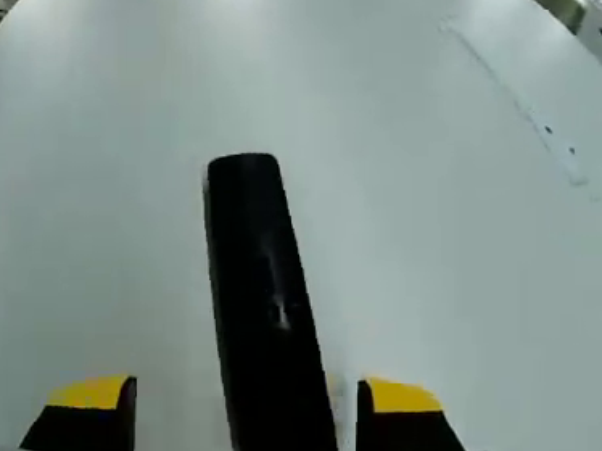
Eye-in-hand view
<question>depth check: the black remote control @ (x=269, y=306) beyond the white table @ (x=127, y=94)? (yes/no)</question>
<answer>No</answer>
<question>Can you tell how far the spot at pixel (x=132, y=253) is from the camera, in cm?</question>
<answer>Close to 15.4 cm.</answer>
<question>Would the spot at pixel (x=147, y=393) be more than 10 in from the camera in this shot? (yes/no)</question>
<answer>No</answer>
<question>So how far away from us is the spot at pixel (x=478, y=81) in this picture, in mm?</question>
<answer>It's roughly 278 mm from the lens.</answer>
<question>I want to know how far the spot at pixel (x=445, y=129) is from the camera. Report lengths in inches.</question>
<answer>9.1 in or so.</answer>
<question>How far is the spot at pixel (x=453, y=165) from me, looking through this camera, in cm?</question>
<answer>It's roughly 21.4 cm from the lens.</answer>
